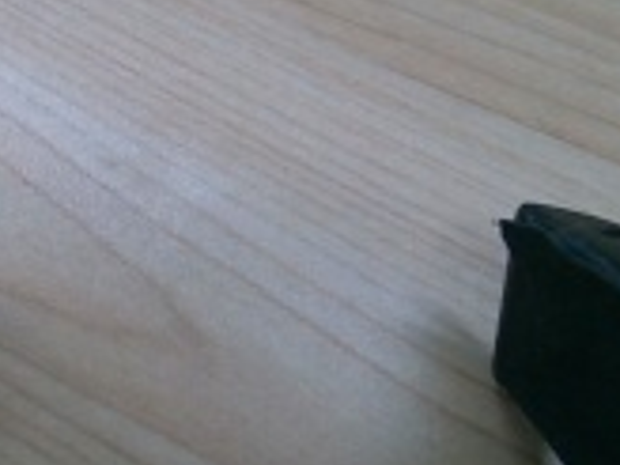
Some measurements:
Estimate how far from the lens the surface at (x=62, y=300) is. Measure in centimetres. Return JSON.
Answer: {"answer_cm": 11.0}
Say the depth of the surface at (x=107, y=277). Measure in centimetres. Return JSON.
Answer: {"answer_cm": 11.3}
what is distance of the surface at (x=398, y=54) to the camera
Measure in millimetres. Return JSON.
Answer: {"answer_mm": 140}
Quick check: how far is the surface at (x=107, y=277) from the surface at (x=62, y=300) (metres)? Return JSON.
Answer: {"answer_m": 0.007}
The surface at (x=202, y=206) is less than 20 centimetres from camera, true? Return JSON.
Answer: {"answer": true}
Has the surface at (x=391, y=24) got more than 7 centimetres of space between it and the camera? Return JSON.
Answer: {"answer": true}
